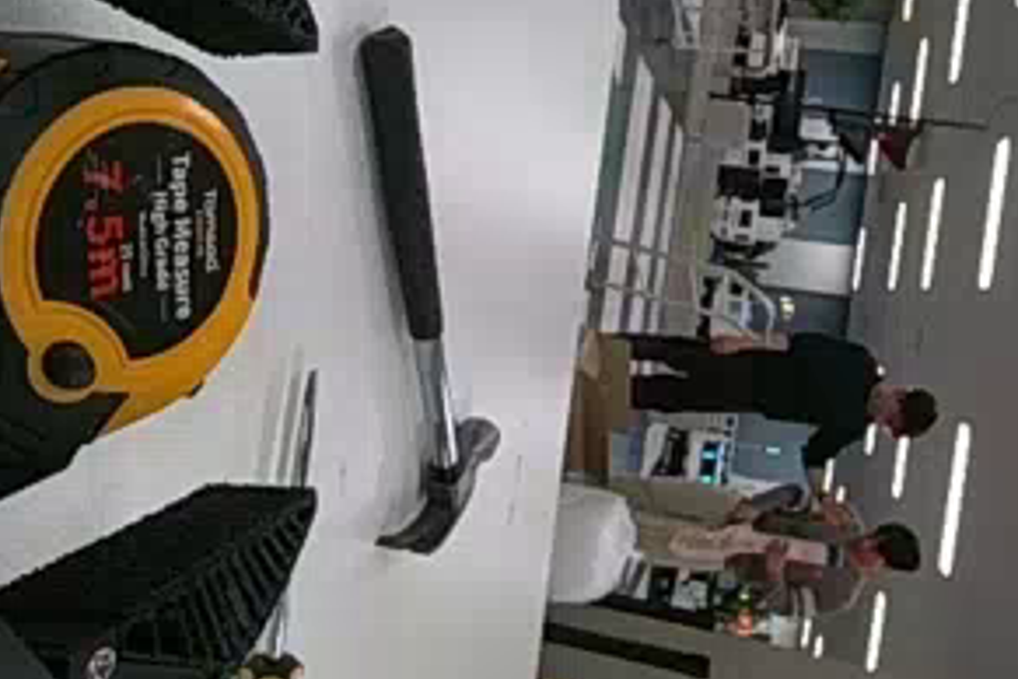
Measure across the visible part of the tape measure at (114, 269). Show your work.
Actual size ≈ 7.3 cm
Opposite edges: (113, 429), (116, 48)
Size in pixels = √((116 - 113)² + (429 - 48)²) = 381 px
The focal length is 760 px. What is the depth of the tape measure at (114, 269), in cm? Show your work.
Distance from the camera = focal length × actual size / size in pixels = 760 × 7.3 / 381 = 14.6 cm
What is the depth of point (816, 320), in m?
10.985
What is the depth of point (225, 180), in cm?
16.5
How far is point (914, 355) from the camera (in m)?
8.887
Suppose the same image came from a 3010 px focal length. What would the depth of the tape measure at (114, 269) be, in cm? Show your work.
Distance from the camera = focal length × actual size / size in pixels = 3010 × 7.3 / 381 = 57.7 cm
